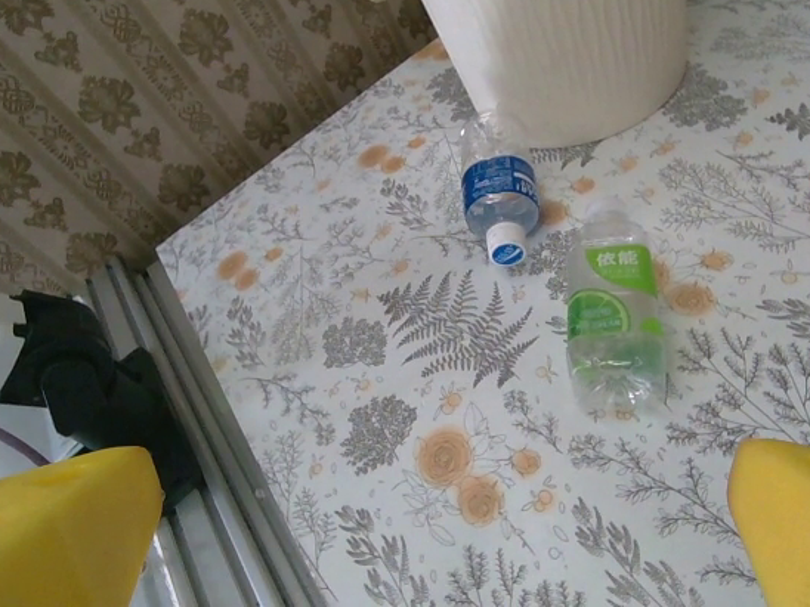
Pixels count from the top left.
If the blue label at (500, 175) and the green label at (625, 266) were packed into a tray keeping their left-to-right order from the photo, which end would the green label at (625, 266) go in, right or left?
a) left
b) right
b) right
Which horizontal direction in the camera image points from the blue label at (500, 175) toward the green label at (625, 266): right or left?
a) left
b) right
b) right
